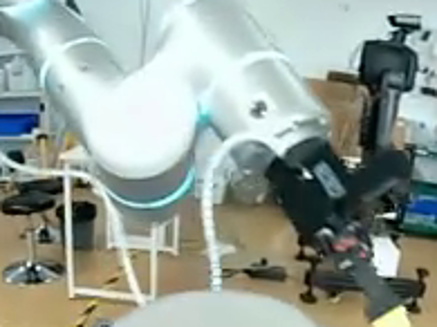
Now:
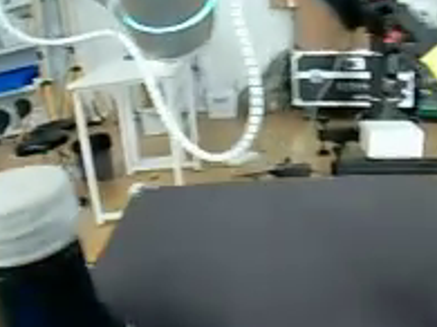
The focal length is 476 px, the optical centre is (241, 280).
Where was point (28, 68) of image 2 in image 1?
[28, 116]
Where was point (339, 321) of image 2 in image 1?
out of view
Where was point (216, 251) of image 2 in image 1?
out of view
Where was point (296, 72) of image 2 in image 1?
hidden
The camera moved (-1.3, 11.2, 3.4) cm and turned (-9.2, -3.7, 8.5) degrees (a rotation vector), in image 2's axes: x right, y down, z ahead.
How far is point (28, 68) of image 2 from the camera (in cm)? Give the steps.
Same point in image 1: (28, 116)
Lens distortion: too large to triangulate
Depth by eye ~ 365.0 cm
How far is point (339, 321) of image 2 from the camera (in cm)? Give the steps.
Same point in image 1: out of view, so can't triangulate
Depth by eye ~ 39.4 cm
